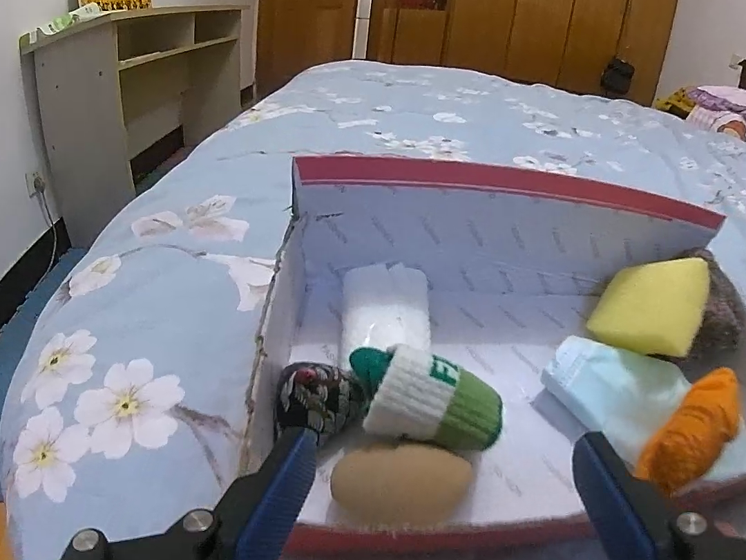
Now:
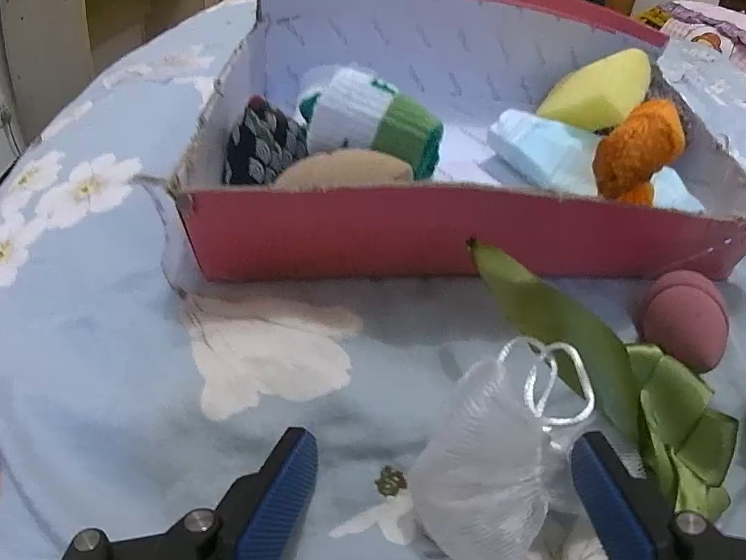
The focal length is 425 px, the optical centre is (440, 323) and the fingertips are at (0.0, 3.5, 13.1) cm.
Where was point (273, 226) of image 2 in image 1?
[343, 542]
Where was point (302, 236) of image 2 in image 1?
[369, 546]
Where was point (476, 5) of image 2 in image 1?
[532, 203]
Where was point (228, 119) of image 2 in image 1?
[274, 366]
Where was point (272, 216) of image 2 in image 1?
[343, 539]
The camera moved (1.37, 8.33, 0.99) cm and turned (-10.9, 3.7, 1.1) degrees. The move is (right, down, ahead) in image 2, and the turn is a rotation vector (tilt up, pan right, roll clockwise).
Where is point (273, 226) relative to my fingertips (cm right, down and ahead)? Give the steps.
Match in image 1: (343, 542)
Lens distortion: too large to triangulate
Depth ≈ 13.1 cm
Right of the camera ≈ -5.5 cm
Down from the camera ≈ -3.2 cm
From the fingertips = (right, down, depth) - fingertips = (-5.5, -3.2, 13.1) - (0.0, 3.5, 13.1) = (-5.5, -6.7, 0.0) cm
Would closing now pinch that exact spot? no
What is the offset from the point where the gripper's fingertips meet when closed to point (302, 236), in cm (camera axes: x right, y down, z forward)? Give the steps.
Match in image 1: (369, 546)
Lens distortion: too large to triangulate
Depth ≈ 13.7 cm
Right of the camera ≈ -4.7 cm
Down from the camera ≈ -3.0 cm
From the fingertips = (right, down, depth) - fingertips = (-4.7, -3.0, 13.7) - (0.0, 3.5, 13.1) = (-4.7, -6.5, 0.6) cm
Would closing now pinch that exact spot? no
